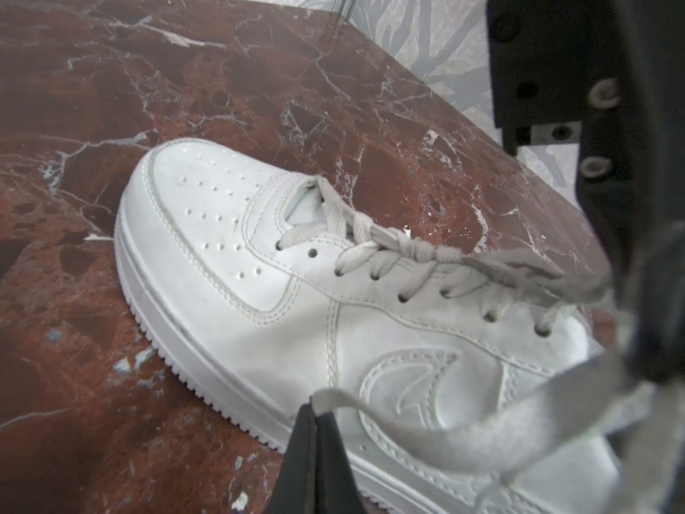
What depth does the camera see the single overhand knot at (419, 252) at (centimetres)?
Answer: around 10.9 cm
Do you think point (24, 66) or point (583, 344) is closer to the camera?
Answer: point (583, 344)
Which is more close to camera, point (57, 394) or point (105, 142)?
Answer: point (57, 394)
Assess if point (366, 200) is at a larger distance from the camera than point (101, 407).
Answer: yes
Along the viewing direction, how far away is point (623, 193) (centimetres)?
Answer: around 9.0 cm
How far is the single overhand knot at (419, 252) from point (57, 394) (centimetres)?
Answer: around 15.0 cm
